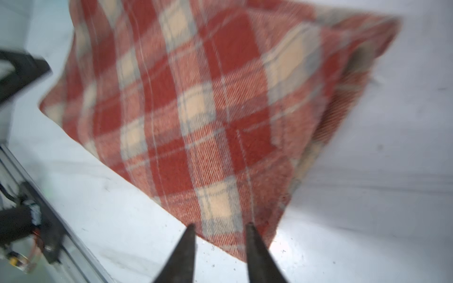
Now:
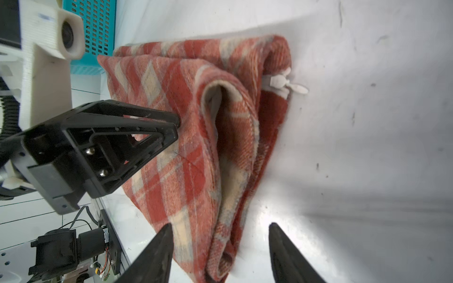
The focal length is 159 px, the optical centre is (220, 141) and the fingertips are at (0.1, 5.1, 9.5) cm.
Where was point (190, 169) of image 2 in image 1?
[241, 137]
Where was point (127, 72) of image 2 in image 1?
[130, 3]
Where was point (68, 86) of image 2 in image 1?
out of view
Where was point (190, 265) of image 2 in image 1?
[231, 237]
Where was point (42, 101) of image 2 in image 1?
out of view
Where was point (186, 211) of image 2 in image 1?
[233, 181]
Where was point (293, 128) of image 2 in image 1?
[362, 112]
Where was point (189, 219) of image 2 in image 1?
[238, 189]
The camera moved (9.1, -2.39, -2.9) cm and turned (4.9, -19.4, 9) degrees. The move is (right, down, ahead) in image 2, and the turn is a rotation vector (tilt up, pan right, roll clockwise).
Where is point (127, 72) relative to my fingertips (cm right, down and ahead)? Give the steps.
Same point in image 1: (130, 3)
Lens distortion: small
Corrected for the turn = (130, 3) rotated by (-4.9, 19.4, -9) degrees = (179, 49)
Shift in x = 179 − 127 = 52 px
Pixels from centre = 179 − 220 = -41 px
Depth = (focal length × move right − pixels from centre × move ahead) / shift = (159 × 9.1 − (-41) × (-2.9)) / 52 = (1446.9 − 118.9) / 52 = 1328 / 52 = 25.5 cm
Right of the camera ≈ -15.0 cm
Down from the camera ≈ -10.4 cm
Offset = (right, down, depth) − fingertips = (-15.0, -10.4, 25.5) − (0.1, 5.1, 9.5) = (-15.1, -15.5, 16.0) cm
If I closed now, would that point be between the fingertips? no
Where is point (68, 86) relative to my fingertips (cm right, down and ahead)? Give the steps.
Same point in image 1: out of view, so can't triangulate
Depth by eye ≈ 14.5 cm
Right of the camera ≈ -13.9 cm
Down from the camera ≈ -4.7 cm
Offset = (right, down, depth) − fingertips = (-13.9, -4.7, 14.5) − (0.1, 5.1, 9.5) = (-14.0, -9.8, 5.0) cm
If I closed now, would that point be between the fingertips? no
